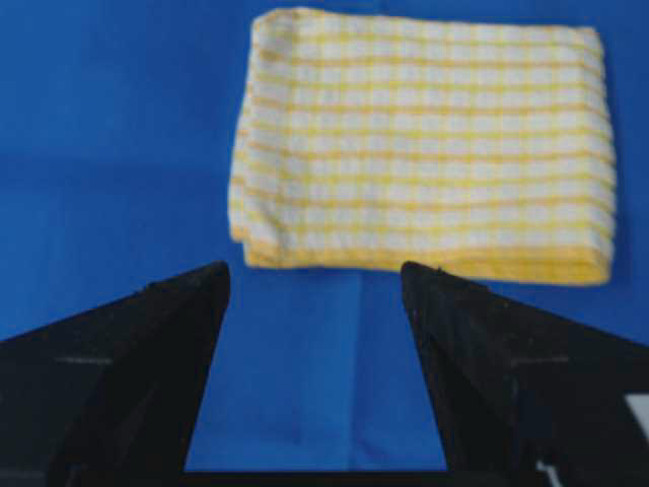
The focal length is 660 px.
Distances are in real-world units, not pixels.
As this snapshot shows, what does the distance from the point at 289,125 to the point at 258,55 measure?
0.044 metres

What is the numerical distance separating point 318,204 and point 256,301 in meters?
0.057

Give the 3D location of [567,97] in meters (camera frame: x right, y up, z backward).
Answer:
(0.124, 0.078, -0.330)

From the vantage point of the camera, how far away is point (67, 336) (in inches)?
3.67

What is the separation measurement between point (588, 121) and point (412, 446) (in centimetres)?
18.0

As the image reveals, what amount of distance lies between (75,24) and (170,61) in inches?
2.66

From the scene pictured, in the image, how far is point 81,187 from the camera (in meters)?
0.349

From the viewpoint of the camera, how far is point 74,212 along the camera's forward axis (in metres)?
0.344

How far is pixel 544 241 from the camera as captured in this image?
0.307m

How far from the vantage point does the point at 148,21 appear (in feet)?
1.250

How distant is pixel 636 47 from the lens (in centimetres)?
34.3

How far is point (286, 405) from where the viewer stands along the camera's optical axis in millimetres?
301

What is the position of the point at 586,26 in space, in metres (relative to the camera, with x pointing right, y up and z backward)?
(0.142, 0.121, -0.351)

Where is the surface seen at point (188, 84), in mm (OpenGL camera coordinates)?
(-73, 93, -363)

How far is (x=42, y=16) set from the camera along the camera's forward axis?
391 mm

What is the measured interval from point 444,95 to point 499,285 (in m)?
0.103

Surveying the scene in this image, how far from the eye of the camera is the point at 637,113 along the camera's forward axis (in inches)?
13.04

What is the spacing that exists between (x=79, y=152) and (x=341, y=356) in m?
0.181
